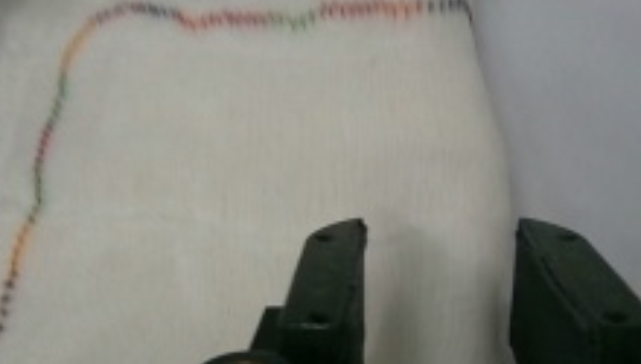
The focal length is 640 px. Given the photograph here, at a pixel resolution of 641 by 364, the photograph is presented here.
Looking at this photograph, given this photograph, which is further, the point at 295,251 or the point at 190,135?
the point at 190,135

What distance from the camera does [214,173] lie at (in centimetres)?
14.8

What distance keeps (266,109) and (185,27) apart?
41 mm

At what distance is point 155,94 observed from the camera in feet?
0.57

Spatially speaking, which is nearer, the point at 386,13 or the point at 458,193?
the point at 458,193

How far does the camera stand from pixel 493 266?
0.10 metres

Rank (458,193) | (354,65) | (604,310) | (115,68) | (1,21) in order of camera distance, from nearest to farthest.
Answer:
(604,310) < (458,193) < (354,65) < (115,68) < (1,21)

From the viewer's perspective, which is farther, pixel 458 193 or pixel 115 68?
pixel 115 68

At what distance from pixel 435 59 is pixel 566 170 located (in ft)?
0.13

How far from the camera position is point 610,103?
14.3cm

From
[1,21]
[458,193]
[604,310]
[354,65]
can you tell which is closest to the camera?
[604,310]

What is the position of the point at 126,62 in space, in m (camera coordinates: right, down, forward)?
(-0.052, -0.032, 0.180)

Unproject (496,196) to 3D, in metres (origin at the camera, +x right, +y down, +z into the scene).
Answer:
(0.033, 0.003, 0.116)

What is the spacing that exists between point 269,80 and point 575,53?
77 mm

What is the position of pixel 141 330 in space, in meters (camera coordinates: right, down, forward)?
(-0.034, 0.029, 0.123)

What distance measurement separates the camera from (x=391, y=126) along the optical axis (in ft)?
0.45

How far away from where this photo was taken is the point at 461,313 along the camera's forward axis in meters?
0.10

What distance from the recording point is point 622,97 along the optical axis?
0.14 metres

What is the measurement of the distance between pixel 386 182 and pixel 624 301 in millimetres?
63

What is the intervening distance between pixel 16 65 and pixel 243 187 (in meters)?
0.09

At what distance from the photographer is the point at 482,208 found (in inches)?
4.46

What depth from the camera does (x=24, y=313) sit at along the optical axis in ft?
0.45
